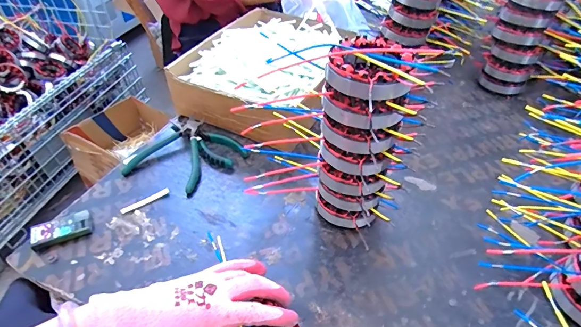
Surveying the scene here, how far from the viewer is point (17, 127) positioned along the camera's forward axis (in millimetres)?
1011

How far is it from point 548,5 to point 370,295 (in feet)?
1.935

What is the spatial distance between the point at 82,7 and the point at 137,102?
422mm

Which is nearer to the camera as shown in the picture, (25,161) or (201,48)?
(201,48)

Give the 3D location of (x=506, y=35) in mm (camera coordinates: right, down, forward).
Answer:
(405, -239, 676)

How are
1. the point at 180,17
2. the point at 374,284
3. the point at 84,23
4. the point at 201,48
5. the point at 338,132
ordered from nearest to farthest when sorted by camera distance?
the point at 338,132
the point at 374,284
the point at 201,48
the point at 180,17
the point at 84,23

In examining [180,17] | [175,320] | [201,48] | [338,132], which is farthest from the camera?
[180,17]

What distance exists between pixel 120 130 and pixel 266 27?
682 millimetres

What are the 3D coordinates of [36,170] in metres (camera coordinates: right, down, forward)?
(-0.753, 0.020, 1.066)

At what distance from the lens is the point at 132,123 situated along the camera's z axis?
3.886ft

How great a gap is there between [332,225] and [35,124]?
1006 millimetres

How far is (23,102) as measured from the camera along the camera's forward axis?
1119 millimetres

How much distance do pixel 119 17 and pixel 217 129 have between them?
1597 mm

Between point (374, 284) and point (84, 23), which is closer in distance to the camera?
point (374, 284)

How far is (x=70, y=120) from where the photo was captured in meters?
1.167

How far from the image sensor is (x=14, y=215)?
1.024m

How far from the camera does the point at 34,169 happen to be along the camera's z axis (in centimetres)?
106.2

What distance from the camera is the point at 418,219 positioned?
49.0 cm

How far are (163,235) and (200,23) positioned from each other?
0.724 m

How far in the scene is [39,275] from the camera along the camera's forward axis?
0.426m

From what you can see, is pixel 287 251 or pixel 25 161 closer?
pixel 287 251

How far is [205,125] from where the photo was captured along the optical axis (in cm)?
61.8

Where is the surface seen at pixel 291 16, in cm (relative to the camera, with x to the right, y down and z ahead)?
(0.3, -31.7, 77.6)
